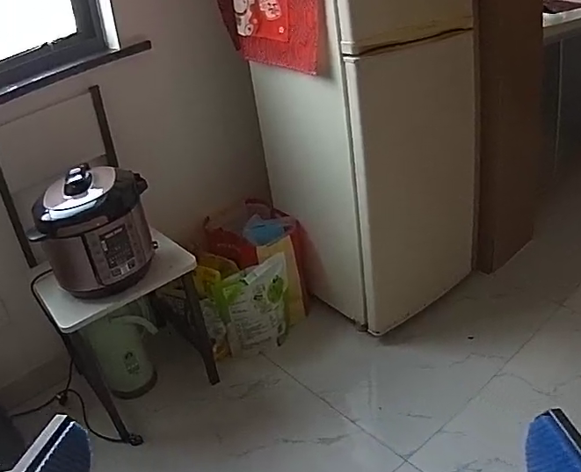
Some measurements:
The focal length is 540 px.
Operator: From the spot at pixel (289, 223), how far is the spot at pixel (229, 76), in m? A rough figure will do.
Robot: 0.5 m
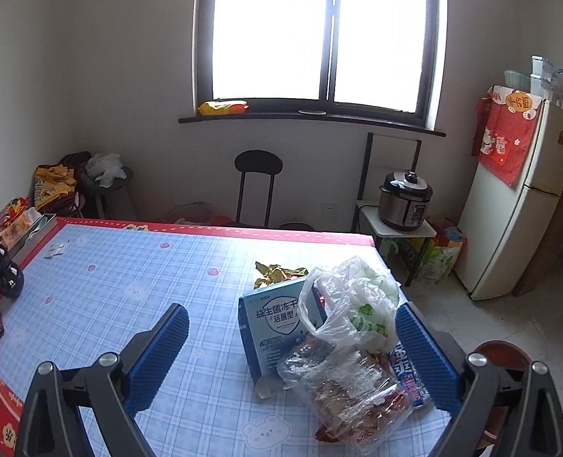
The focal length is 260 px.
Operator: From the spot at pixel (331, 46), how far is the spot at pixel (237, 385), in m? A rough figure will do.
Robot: 1.6 m
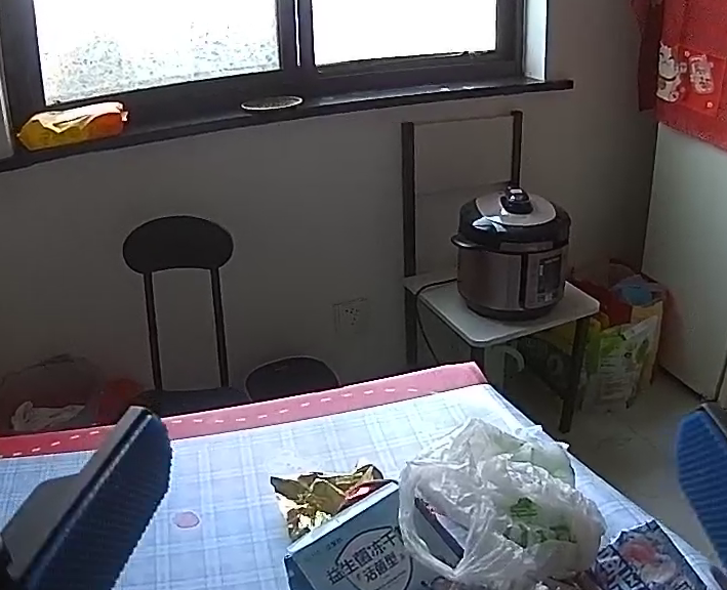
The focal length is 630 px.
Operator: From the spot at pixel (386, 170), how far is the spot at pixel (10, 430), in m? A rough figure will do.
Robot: 1.2 m
